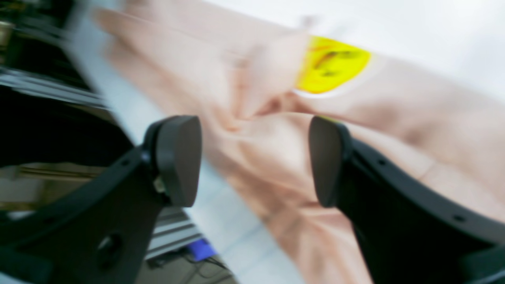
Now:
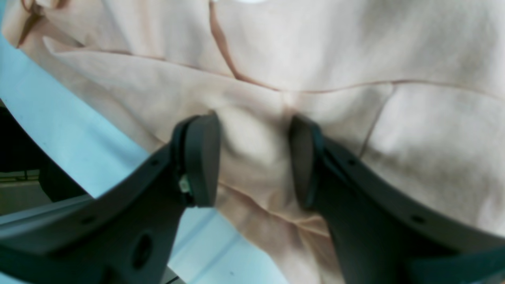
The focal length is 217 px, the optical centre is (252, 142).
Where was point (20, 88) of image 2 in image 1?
[144, 116]
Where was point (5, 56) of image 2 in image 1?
[138, 93]
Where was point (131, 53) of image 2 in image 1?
[239, 115]
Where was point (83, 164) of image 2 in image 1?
hidden
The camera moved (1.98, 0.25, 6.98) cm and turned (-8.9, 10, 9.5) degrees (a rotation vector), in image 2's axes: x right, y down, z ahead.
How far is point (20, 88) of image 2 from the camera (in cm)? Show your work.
Match in image 1: (144, 116)
Lens distortion: too large to triangulate
Depth ≈ 24.6 cm
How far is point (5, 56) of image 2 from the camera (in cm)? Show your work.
Match in image 1: (138, 93)
Lens distortion: too large to triangulate
Depth ≈ 25.3 cm
